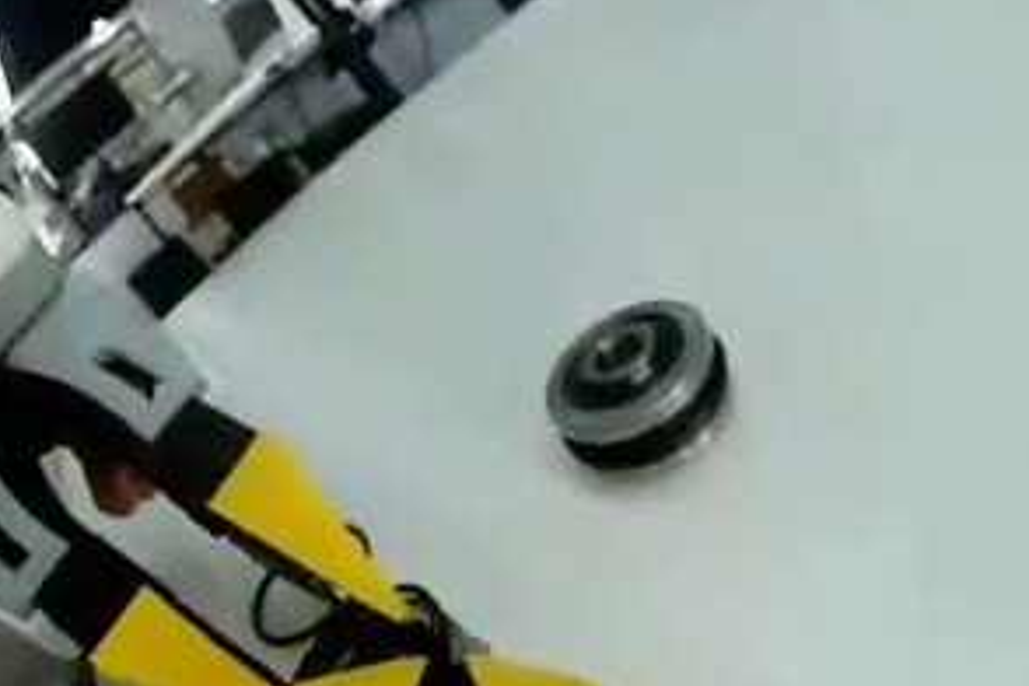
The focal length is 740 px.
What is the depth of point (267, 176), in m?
3.820
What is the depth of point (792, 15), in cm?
31.3
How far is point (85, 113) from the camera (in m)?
3.469
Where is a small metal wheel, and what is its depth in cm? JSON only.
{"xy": [638, 386], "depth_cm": 15.1}
